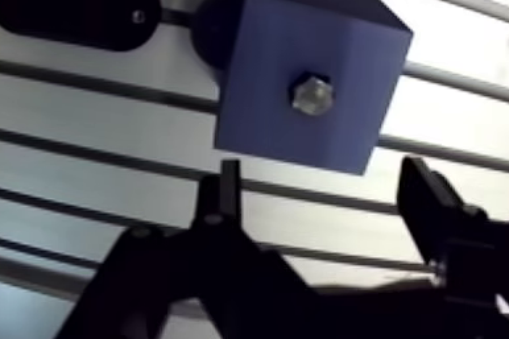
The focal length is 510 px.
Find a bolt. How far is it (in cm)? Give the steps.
Location: (310, 95)
Opposite edges: (293, 96), (332, 96)
Apparent span = 332 - 293 = 39 px
Real span ≈ 1.7 cm
Depth = focal length × real span / apparent span = 510 × 1.7 / 39 = 22.2 cm
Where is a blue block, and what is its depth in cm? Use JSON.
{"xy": [336, 36], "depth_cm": 20.8}
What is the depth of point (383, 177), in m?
0.323
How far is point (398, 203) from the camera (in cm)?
17.4
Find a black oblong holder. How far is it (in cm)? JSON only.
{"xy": [73, 0], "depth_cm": 25.9}
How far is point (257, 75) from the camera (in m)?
0.217
